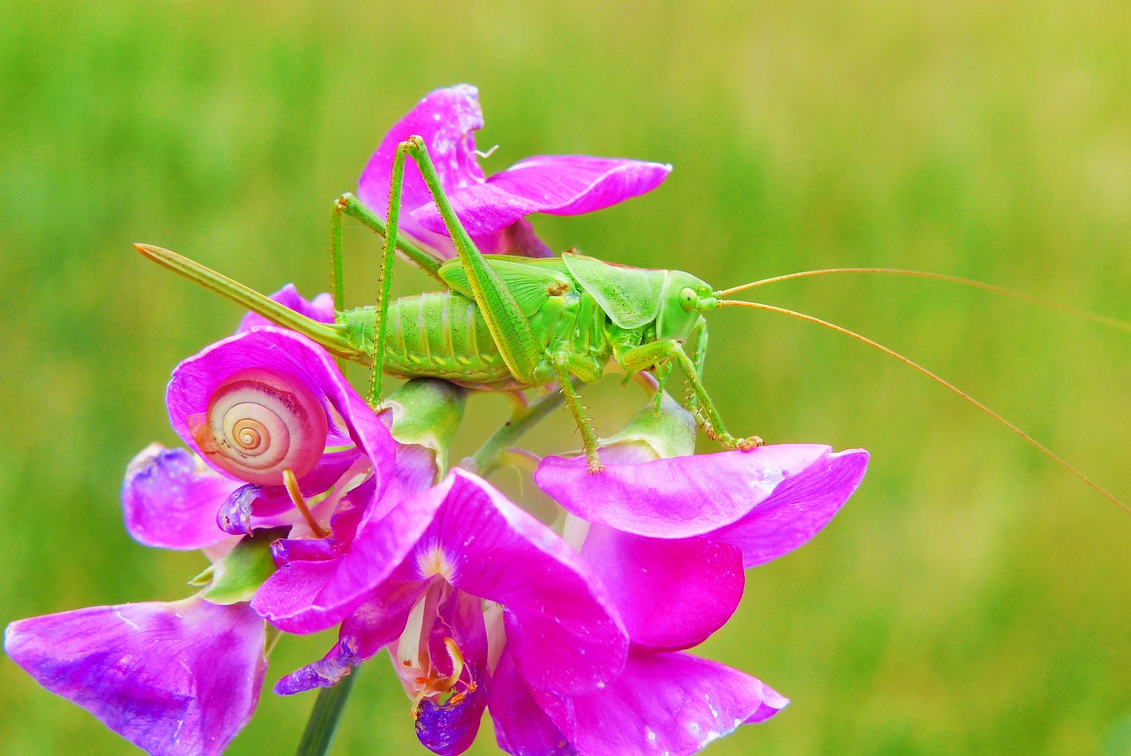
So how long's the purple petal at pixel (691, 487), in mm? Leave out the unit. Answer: 24
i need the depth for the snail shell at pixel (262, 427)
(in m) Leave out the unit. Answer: 0.111
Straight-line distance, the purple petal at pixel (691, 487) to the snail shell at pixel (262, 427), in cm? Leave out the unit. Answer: 3.2
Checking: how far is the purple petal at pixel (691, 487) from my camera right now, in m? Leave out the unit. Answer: 0.112
